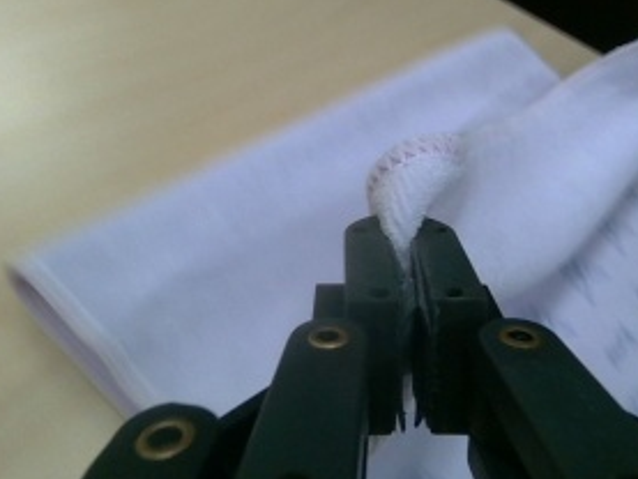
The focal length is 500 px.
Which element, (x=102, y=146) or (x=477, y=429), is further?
(x=102, y=146)

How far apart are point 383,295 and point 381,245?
0.019 metres

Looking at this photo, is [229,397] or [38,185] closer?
[229,397]

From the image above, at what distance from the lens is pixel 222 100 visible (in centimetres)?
30.0

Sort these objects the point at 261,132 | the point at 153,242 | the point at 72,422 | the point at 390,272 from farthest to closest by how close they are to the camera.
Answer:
1. the point at 261,132
2. the point at 153,242
3. the point at 72,422
4. the point at 390,272

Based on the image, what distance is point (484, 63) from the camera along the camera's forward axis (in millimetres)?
381

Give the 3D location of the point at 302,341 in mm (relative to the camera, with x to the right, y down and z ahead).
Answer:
(-2, 14, 71)

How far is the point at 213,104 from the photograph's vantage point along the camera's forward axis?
295 mm

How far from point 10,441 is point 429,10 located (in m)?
0.435

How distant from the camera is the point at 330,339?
0.240ft

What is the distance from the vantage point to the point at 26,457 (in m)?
0.167

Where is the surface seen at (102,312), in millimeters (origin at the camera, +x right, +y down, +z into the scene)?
(-85, 28, 203)

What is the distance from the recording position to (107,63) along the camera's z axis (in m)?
0.298

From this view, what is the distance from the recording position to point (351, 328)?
74 millimetres

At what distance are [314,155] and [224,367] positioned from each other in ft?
0.446

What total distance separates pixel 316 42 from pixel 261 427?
0.349 meters

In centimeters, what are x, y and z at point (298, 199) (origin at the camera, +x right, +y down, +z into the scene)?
(-1.0, -2.1, 26.3)

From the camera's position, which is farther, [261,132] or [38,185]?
[261,132]

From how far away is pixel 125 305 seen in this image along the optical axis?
0.677 ft

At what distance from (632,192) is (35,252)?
336 mm

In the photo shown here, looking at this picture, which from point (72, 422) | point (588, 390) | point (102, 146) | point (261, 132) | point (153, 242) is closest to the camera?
point (588, 390)

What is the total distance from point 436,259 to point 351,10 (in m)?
0.371

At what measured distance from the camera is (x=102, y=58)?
30.0cm
